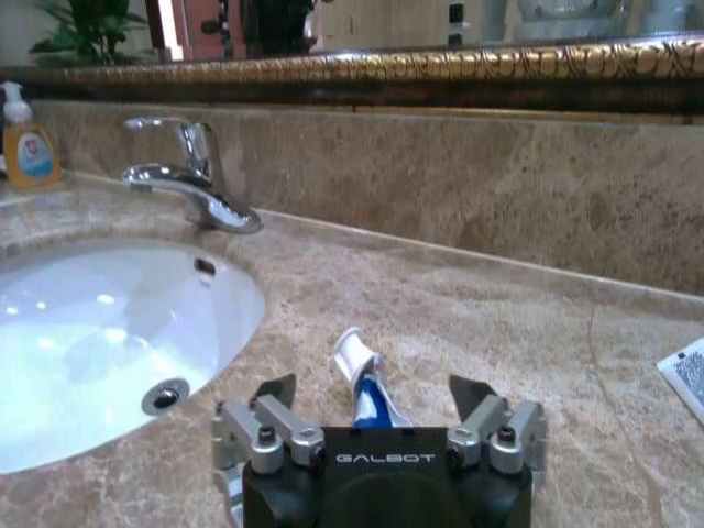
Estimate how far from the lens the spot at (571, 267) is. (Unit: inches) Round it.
15
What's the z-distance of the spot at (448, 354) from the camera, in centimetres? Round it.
30
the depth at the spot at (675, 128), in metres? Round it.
0.33
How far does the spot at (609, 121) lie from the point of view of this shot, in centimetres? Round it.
35
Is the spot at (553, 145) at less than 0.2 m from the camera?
no
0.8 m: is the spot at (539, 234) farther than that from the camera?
no
